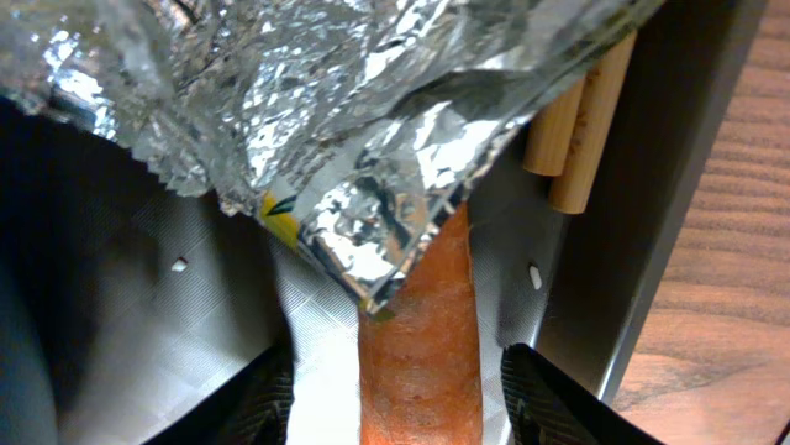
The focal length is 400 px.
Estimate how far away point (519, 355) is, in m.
0.085
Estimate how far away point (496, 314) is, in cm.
9.8
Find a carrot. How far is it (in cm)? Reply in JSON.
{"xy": [417, 346], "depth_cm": 7.0}
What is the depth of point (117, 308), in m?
0.086
